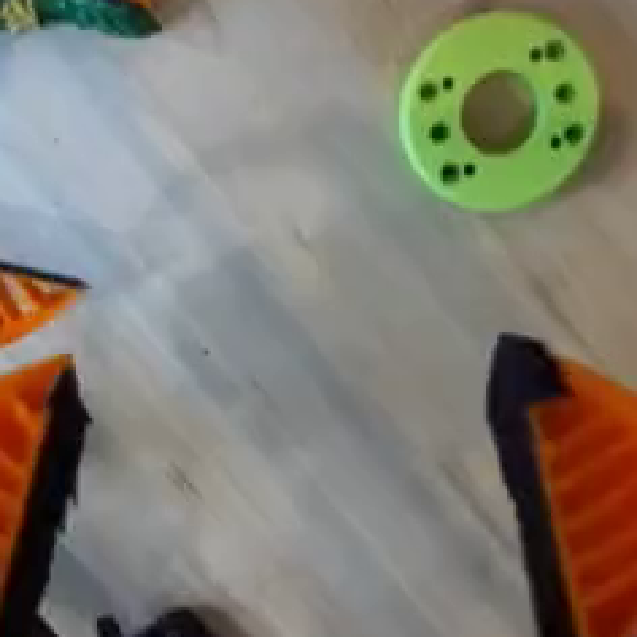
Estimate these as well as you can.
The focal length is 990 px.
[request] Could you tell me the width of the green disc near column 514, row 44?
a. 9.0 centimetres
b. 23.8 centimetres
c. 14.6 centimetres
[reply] a. 9.0 centimetres
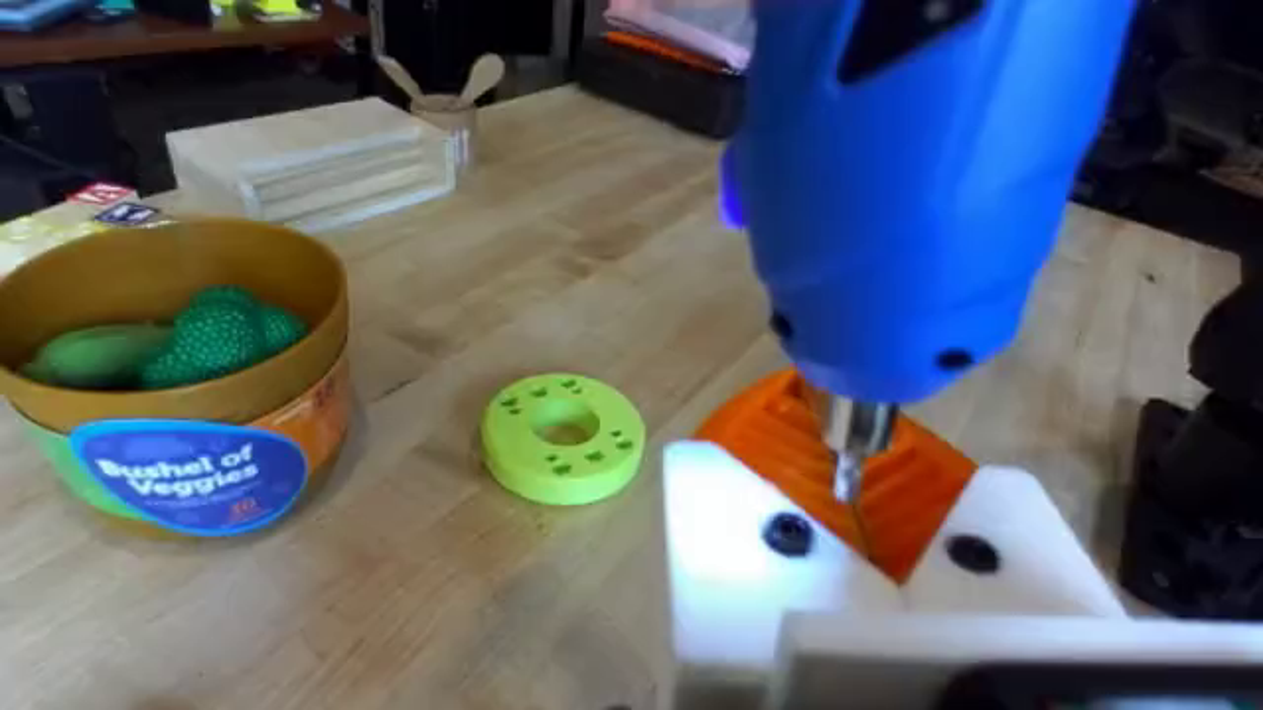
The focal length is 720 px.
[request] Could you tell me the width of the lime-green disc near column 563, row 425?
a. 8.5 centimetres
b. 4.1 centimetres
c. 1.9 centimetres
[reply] a. 8.5 centimetres
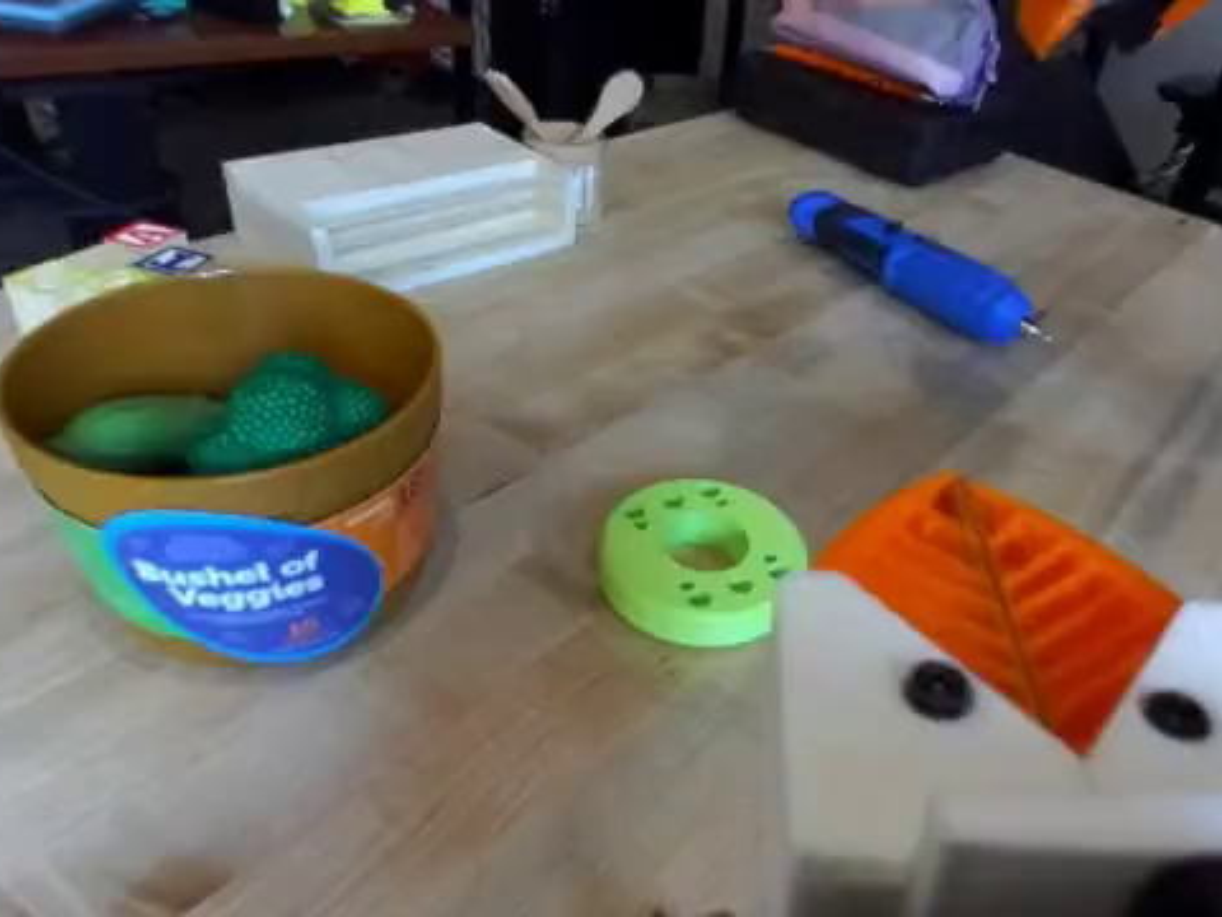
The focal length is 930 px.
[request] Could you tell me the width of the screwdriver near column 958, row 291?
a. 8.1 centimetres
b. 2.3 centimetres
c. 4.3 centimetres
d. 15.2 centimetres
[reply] c. 4.3 centimetres
